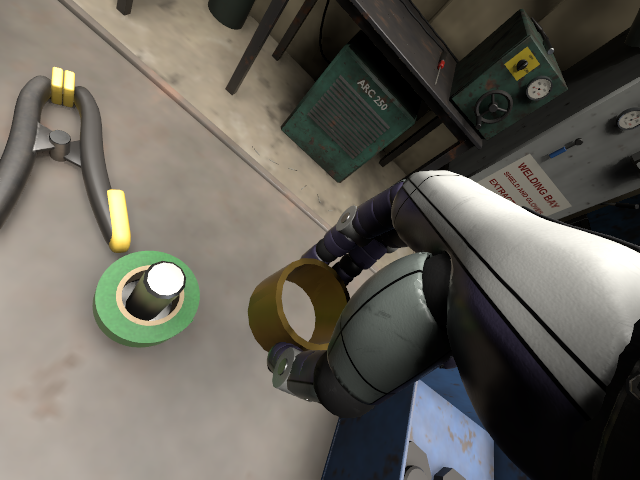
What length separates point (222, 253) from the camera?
0.31 metres

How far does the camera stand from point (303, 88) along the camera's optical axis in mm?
2245

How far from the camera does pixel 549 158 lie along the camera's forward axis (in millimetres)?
1581

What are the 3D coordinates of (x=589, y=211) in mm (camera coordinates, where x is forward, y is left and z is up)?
(2339, -1953, 207)

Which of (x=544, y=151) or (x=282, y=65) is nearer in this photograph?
(x=544, y=151)

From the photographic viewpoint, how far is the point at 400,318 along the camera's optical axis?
80mm

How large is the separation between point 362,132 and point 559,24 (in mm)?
1182

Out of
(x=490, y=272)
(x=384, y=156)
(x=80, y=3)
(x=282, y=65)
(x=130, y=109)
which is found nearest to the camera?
(x=490, y=272)

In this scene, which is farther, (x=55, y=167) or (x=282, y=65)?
(x=282, y=65)

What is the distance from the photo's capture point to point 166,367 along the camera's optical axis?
0.25 m

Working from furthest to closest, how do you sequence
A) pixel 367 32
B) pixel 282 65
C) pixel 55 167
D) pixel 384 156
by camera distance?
pixel 384 156 > pixel 282 65 > pixel 367 32 > pixel 55 167

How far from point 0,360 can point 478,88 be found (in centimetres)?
164.0

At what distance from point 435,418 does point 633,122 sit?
1676 mm

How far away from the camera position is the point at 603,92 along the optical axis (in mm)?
1375

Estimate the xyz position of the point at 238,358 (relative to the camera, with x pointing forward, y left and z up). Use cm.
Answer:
(28.4, 7.2, -10.4)

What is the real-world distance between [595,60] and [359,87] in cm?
115.6

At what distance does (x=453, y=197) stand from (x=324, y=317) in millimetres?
118

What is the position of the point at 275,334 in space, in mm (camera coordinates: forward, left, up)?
(155, 21, -45)

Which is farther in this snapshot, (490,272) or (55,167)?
(55,167)

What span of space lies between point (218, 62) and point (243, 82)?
16.5 cm

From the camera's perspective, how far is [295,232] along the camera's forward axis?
38.0 cm

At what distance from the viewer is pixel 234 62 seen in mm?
1921

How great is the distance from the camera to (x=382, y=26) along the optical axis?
134.1cm
